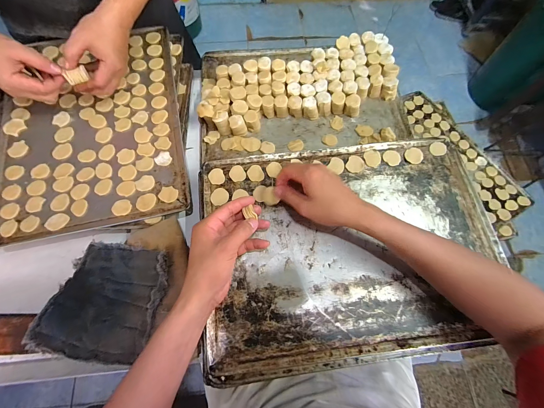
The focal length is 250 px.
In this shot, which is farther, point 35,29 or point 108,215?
point 35,29

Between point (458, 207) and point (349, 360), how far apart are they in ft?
1.025

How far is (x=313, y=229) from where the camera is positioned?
1.369ft

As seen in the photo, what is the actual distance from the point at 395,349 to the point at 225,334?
238mm

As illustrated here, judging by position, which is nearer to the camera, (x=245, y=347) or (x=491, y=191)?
(x=245, y=347)

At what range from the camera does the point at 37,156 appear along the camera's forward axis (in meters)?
0.470

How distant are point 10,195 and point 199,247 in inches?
15.55

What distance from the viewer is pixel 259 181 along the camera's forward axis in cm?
44.1

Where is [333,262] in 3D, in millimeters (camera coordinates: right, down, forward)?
(97, 93, 398)

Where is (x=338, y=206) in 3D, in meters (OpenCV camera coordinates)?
(0.089, 0.004, 0.335)

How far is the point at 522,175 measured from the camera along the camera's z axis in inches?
58.61

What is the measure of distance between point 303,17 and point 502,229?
1.941m

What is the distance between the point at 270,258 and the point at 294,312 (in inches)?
3.44

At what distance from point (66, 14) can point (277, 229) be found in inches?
22.92

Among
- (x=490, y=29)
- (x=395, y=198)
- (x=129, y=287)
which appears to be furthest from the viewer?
(x=490, y=29)

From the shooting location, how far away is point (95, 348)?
1.220ft

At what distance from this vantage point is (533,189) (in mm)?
1463

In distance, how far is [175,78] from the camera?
1.768 ft

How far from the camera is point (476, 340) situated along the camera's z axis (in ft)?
1.155

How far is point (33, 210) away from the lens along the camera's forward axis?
438 mm

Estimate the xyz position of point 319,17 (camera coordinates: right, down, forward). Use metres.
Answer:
(0.353, -1.382, 1.867)

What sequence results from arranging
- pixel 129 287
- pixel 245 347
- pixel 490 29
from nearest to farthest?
1. pixel 245 347
2. pixel 129 287
3. pixel 490 29
